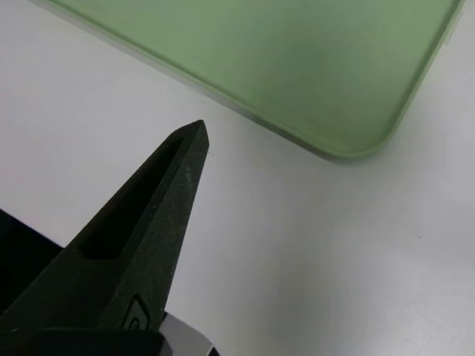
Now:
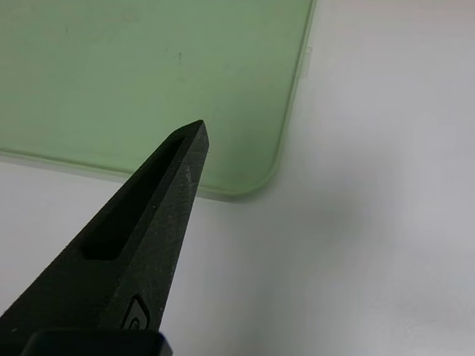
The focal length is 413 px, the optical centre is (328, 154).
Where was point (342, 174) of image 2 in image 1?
[458, 170]
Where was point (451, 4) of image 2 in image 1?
out of view
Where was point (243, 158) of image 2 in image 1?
[354, 118]
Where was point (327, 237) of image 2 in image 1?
[422, 233]
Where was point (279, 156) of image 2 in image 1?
[394, 129]
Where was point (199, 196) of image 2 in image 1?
[297, 145]
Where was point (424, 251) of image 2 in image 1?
out of view
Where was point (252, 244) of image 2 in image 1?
[340, 215]
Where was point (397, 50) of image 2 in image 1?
out of view
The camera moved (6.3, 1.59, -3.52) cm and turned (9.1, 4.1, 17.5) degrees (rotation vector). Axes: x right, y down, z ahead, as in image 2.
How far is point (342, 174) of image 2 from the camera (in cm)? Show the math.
Match in image 1: (458, 170)
Lens distortion: small
With the camera's turn undone = (458, 170) rotated by (-9.1, -4.1, -17.5) degrees = (437, 199)
Shift in x = 437 - 342 = 95 px
Pixels from centre = 437 - 328 = 109 px
Depth = (focal length * move right - pixels from centre * move ahead) / shift = (413 * 6.3 - 109 * (-3.52)) / 95 = (2601.9 - (-383.68)) / 95 = 2985.58 / 95 = 31.4 cm
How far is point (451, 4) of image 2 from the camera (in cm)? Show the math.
Match in image 1: out of view, so can't triangulate
Depth by eye ~ 36.2 cm
